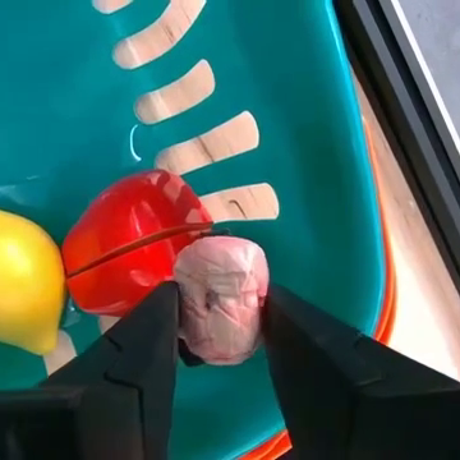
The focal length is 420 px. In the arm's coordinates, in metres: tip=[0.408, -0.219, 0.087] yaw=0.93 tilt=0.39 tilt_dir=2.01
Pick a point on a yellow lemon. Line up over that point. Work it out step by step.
Yellow lemon: at (3, 276)
Spot straight below the gripper: (230, 299)
Gap right in the picture ≈ -0.069 m
Gap up in the picture ≈ 0.001 m
Picture right, in the arm's axes = (cos(yaw), sin(yaw)) = (cos(0.93), sin(0.93)) = (0.598, 0.802)
Picture up, in the arm's axes = (-sin(yaw), cos(yaw)) = (-0.802, 0.598)
Move = gap right × picture right + gap up × picture up = -0.069 × (0.598, 0.802) + 0.001 × (-0.802, 0.598) = (-0.042, -0.055) m
Goal = tip + move = (0.408, -0.219) + (-0.042, -0.055) = (0.366, -0.274) m
Distance to move = √((-0.042)² + (-0.055)²) = 0.069 m
Lined up before the move (within 0.02 m)? 0.069 ≥ 0.02, so no
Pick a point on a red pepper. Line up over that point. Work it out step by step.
Red pepper: at (130, 240)
Spot straight below the gripper: (230, 299)
Gap right in the picture ≈ -0.024 m
Gap up in the picture ≈ 0.013 m
Picture right, in the arm's axes = (cos(yaw), sin(yaw)) = (cos(0.93), sin(0.93)) = (0.598, 0.802)
Picture up, in the arm's axes = (-sin(yaw), cos(yaw)) = (-0.802, 0.598)
Move = gap right × picture right + gap up × picture up = -0.024 × (0.598, 0.802) + 0.013 × (-0.802, 0.598) = (-0.025, -0.011) m
Goal = tip + move = (0.408, -0.219) + (-0.025, -0.011) = (0.383, -0.230) m
Distance to move = √((-0.025)² + (-0.011)²) = 0.027 m
Lined up before the move (within 0.02 m)? 0.027 ≥ 0.02, so no
